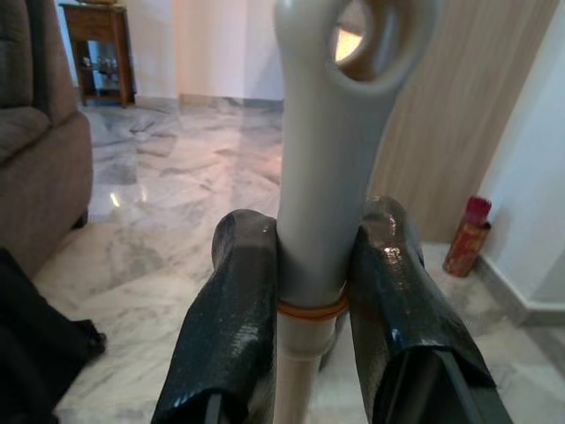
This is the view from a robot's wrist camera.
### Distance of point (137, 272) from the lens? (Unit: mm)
Roughly 1236 mm

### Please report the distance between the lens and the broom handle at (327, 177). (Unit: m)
Roughly 0.071 m

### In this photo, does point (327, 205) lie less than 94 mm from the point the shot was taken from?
Yes

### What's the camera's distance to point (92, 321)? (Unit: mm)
Roughly 974 mm

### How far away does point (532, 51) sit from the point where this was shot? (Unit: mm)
Roughly 1160 mm

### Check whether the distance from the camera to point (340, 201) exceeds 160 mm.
No

